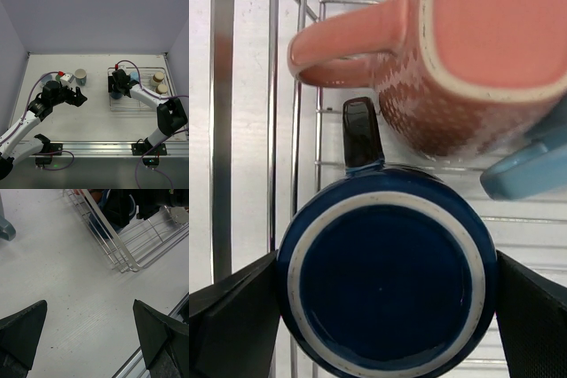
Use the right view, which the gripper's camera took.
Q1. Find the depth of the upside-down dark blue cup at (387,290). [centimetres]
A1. 12.1

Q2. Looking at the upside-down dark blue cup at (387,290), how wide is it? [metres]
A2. 0.077

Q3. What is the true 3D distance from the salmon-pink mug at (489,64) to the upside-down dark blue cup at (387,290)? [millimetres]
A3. 78

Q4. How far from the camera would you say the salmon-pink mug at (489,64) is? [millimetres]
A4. 98

